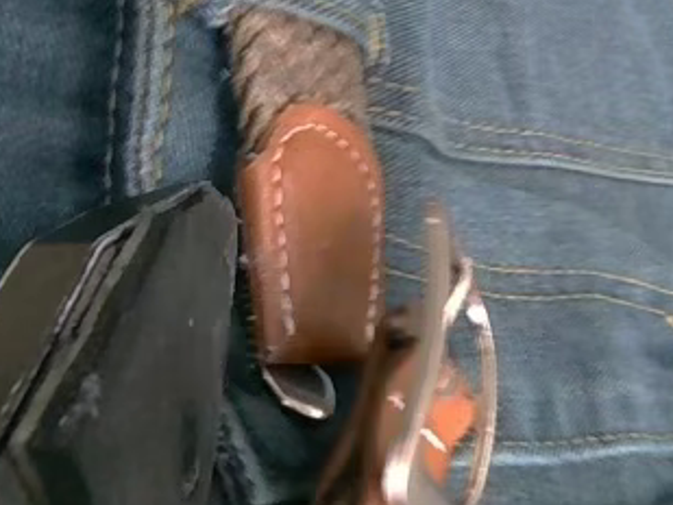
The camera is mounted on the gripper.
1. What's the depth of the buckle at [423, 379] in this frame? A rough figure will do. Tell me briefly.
Roughly 4 in from the viewpoint.
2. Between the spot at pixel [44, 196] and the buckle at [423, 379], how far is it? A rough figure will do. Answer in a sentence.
It comes to 2 in.
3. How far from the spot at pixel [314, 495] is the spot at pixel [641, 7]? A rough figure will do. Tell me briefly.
About 9 in apart.
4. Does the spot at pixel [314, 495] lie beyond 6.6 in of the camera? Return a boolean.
False
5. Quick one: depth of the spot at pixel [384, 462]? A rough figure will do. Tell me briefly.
Roughly 4 in from the viewpoint.
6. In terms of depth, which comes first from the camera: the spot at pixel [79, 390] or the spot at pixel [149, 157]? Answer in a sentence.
The spot at pixel [79, 390] is nearer.
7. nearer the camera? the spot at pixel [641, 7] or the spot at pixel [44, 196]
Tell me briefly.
the spot at pixel [44, 196]
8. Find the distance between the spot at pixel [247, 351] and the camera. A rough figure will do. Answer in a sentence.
It's 5 in away.
